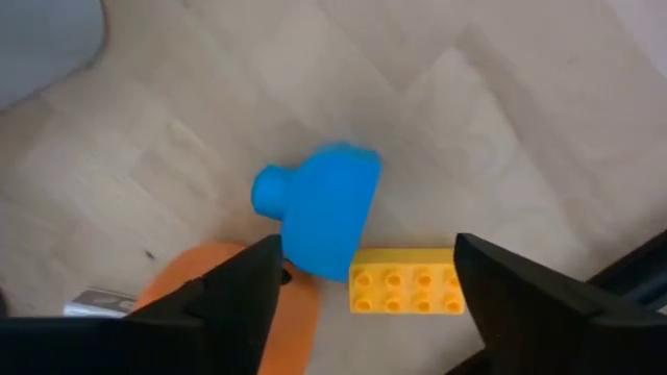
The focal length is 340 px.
**In the photo, does the yellow brick appear to the left of the hand?**
No

**Is the yellow brick beyond where the jaws end up after a 0.93 in advance along their pointing direction?**
Yes

**In the picture from the camera on the wrist, what's the up/down difference between the yellow brick and the gripper's direction line in inches?**
Down 2.1 in

